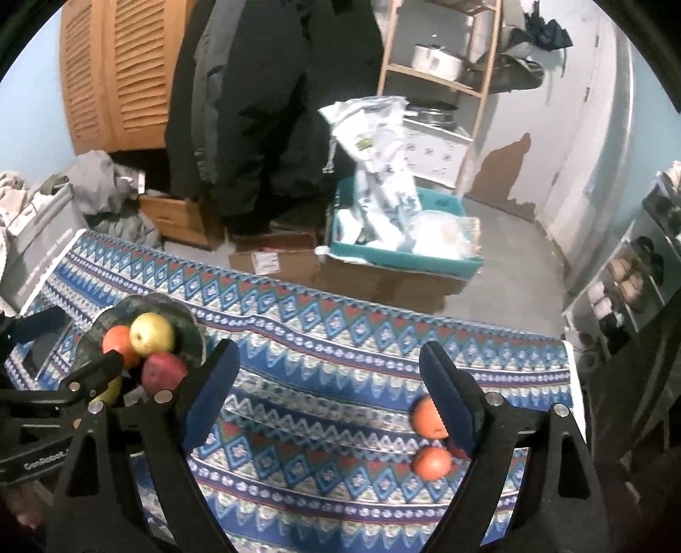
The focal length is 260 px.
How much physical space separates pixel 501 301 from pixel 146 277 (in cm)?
118.7

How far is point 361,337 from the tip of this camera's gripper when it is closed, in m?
0.24

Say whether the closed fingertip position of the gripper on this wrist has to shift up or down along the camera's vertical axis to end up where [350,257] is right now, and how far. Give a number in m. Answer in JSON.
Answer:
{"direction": "up", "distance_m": 0.073}

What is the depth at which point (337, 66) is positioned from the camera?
44.3cm

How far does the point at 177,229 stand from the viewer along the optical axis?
85.5 centimetres

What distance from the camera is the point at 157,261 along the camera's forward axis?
39.9 centimetres

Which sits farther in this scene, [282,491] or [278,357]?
[278,357]

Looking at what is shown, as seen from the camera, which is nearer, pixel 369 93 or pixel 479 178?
pixel 369 93

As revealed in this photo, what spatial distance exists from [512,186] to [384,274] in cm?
144.3

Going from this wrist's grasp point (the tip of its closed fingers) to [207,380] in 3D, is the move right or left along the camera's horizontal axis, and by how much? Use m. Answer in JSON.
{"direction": "left", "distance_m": 0.044}

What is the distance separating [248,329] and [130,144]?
81.7 centimetres

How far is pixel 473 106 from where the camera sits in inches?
27.97

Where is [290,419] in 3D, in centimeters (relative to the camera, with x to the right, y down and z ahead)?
(-4.6, 17.0, 27.4)

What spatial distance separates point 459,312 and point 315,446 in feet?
2.59

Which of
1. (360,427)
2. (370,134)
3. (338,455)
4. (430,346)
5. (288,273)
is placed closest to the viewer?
(430,346)

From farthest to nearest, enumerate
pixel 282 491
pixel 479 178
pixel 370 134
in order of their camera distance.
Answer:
pixel 479 178, pixel 370 134, pixel 282 491

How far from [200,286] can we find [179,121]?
0.44m

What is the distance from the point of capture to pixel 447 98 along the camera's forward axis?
2.409 ft

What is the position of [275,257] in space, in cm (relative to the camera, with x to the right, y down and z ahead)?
(-15.5, -5.1, 74.7)

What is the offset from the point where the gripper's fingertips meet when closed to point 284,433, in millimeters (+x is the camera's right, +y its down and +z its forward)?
(-53, 147, 133)

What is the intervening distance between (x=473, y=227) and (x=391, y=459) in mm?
445

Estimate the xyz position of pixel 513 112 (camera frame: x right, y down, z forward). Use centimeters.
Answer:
(104.8, -92.7, 100.1)

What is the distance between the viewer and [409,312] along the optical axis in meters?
0.38

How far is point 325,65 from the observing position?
1.404 feet

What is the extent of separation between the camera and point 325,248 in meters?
0.55

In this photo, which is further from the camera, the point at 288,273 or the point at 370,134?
the point at 288,273

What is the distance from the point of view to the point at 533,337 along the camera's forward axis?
356mm
